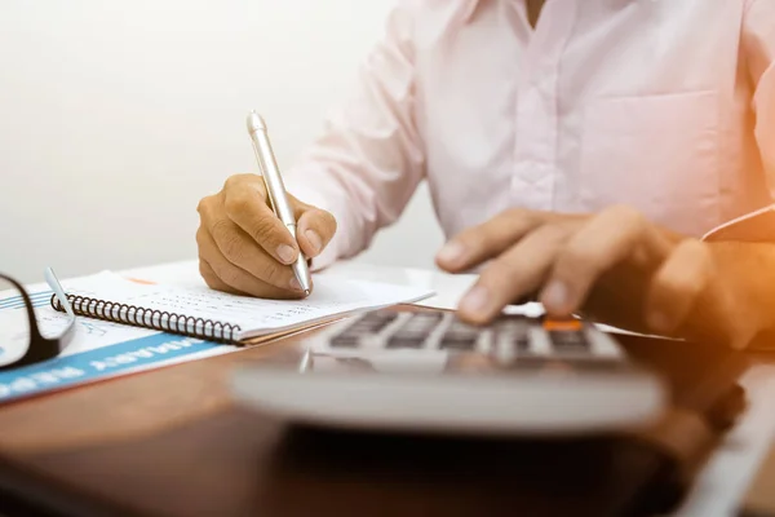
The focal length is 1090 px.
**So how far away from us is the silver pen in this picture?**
69.1 cm

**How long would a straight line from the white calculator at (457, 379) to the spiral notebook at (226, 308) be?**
28.6 cm

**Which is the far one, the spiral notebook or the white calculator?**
The spiral notebook

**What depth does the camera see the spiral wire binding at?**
57.2 cm

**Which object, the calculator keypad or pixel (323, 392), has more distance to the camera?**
The calculator keypad

